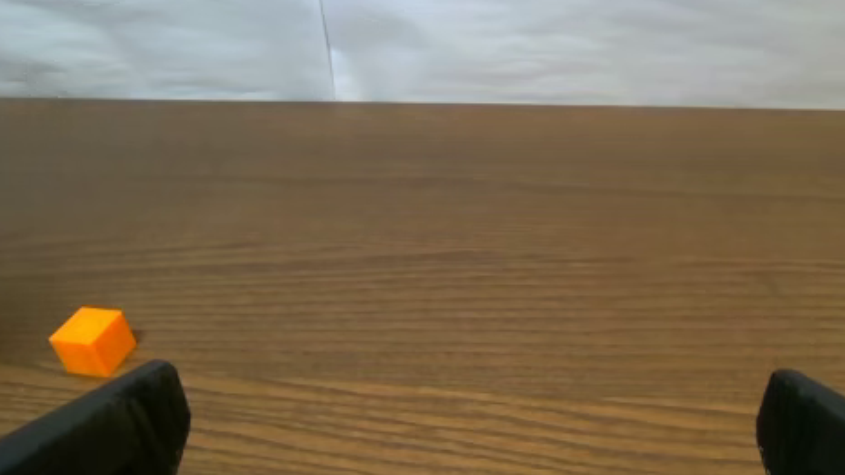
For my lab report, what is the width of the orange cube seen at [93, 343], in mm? 43 mm
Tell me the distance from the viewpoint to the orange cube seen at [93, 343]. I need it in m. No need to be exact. 0.31 m
